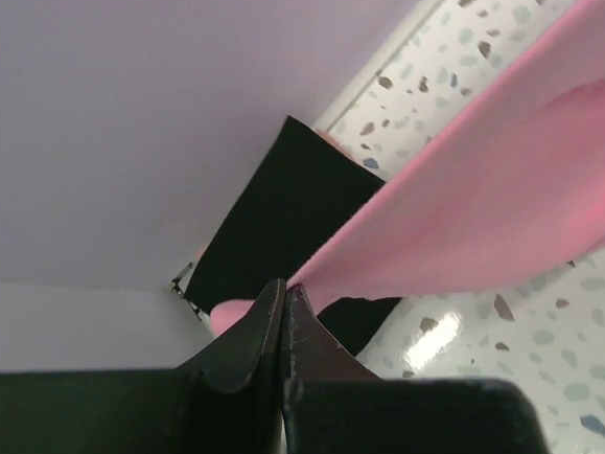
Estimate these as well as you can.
Q: Report the depth value at the surface at (350, 116). Round it.
A: Approx. 50 centimetres.
Q: How far does the camera sit from the surface at (65, 97)? Round it.
A: Approx. 31 centimetres.
Q: Who's farther from the camera here, the surface at (110, 257) or the surface at (581, 378)?
A: The surface at (110, 257).
Q: Looking at this photo, what's the depth of the surface at (30, 85)? Round it.
A: Approx. 29 centimetres.
Q: depth of the surface at (558, 10)
Round it.
A: Approx. 41 centimetres.
Q: Give the depth of the surface at (418, 312) relative to the camera. Round it.
A: Approx. 43 centimetres.
Q: How far would I have to move to get from the surface at (65, 97) to the surface at (581, 378) in a straight line? Round it.
A: Approx. 49 centimetres.
